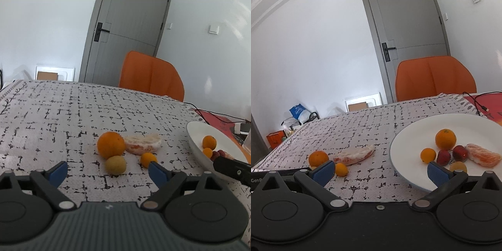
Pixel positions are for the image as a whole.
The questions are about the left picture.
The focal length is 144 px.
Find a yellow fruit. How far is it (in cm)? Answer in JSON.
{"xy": [116, 165], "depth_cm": 17.5}
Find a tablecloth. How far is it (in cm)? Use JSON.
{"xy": [52, 123], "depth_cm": 24.0}
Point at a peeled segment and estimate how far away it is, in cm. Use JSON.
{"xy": [142, 144], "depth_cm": 22.7}
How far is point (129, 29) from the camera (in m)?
1.342
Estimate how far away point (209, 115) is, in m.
0.577
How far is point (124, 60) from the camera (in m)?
0.692
